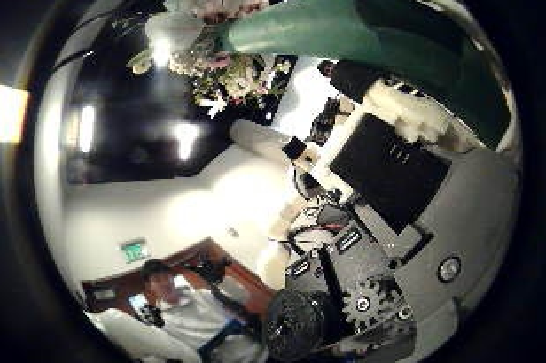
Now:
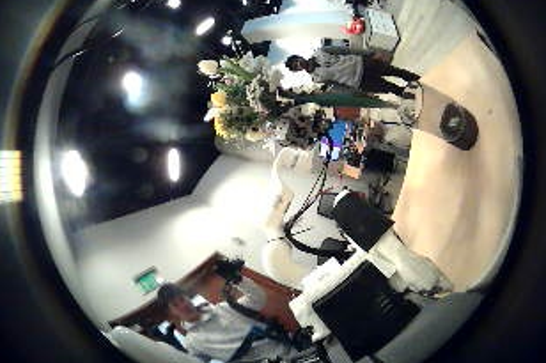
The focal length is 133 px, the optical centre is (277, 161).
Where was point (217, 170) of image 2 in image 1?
[226, 158]
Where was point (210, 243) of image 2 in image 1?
[204, 227]
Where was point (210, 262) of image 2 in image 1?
[199, 247]
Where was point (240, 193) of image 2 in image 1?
[244, 185]
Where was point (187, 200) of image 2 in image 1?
[190, 181]
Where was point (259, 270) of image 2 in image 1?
[249, 265]
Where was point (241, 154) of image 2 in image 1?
[254, 149]
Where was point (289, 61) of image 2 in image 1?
[322, 66]
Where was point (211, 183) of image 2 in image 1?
[219, 169]
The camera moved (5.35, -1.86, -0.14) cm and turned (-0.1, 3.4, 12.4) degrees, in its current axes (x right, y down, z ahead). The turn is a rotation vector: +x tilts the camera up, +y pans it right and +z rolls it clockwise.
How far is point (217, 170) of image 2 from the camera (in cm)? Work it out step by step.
Match in image 1: (226, 158)
Lens distortion: small
With the camera's turn undone = (226, 158) rotated by (0.1, -3.4, -12.4) degrees = (217, 170)
Shift in x = 217 - 217 = 0 px, too small to triangulate
Depth ≈ 305.3 cm
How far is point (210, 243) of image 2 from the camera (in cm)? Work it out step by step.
Match in image 1: (204, 227)
Lens distortion: too large to triangulate
Depth ≈ 158.0 cm
